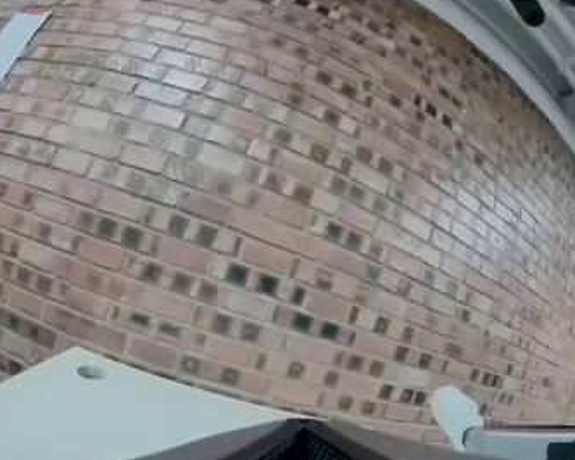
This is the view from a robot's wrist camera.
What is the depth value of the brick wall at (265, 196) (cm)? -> 62.8 cm
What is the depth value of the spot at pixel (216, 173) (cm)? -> 61.3 cm
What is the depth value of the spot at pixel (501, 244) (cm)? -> 78.2 cm
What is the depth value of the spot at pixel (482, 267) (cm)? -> 74.4 cm
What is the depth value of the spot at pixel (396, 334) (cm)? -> 63.7 cm
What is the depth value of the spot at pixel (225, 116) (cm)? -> 64.4 cm
